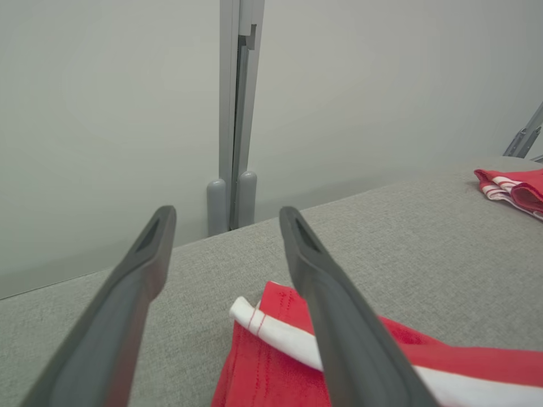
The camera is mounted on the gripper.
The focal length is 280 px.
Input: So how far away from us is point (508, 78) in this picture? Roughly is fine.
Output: The camera is 80 cm from point (508, 78).
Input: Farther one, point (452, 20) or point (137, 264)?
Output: Point (452, 20) is further.
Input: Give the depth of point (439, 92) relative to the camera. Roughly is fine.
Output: Maybe 70 cm.
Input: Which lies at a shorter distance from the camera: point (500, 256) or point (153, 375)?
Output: Should be point (153, 375).
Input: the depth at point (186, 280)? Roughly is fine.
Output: It's roughly 22 cm from the lens.
